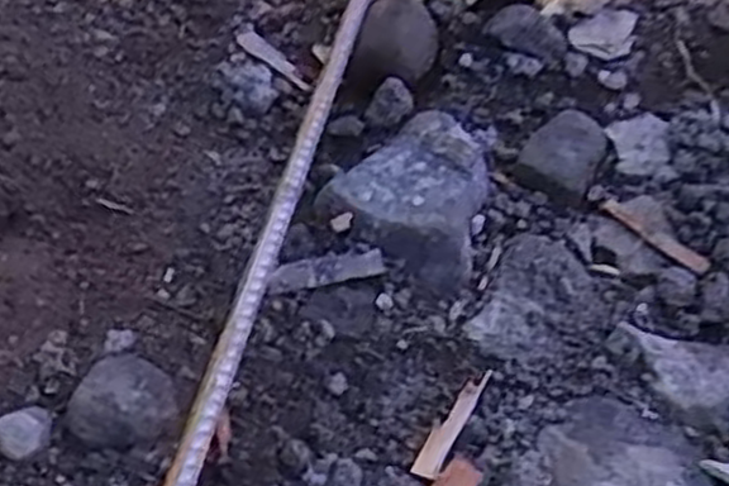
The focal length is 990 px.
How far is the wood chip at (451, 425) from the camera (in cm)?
41.9
